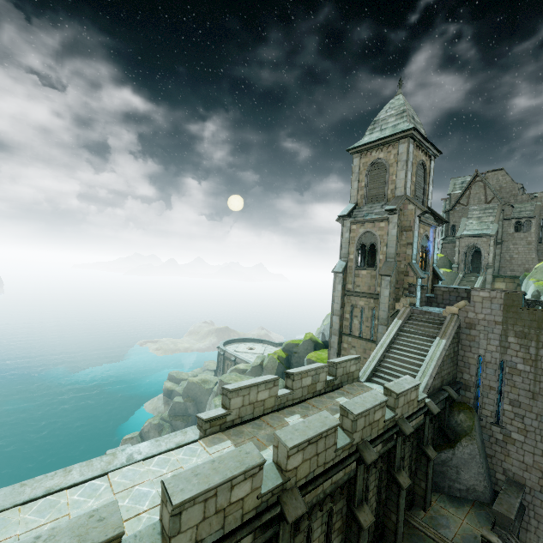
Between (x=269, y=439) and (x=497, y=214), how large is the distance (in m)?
47.9

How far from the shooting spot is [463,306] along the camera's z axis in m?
16.5

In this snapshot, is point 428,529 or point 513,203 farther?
point 513,203

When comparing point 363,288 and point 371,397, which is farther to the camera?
point 363,288

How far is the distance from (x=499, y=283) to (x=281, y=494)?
44.2 meters

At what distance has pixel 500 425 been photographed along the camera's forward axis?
14811mm

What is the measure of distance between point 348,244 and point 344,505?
17874 mm

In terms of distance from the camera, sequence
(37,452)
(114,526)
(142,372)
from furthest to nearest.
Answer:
(142,372) > (37,452) > (114,526)

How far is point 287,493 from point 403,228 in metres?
18.9

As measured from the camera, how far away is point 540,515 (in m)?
13.2

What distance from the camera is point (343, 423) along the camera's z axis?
9266mm

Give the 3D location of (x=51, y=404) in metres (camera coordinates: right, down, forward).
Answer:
(-46.22, 27.92, 57.72)

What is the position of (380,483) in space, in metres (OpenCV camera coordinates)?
(4.33, 8.40, 10.88)

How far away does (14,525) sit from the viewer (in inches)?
228

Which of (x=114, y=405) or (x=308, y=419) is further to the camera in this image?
(x=114, y=405)

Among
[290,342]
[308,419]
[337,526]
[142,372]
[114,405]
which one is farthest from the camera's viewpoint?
[142,372]

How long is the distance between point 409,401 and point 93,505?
11379 millimetres

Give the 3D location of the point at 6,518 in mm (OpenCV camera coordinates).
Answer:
(-5704, 5322, 5928)

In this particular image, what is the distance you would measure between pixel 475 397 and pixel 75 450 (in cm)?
6167

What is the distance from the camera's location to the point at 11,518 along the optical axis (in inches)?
234

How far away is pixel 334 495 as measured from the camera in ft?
29.1

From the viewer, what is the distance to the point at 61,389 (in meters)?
64.3

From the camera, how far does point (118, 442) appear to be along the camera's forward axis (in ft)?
154
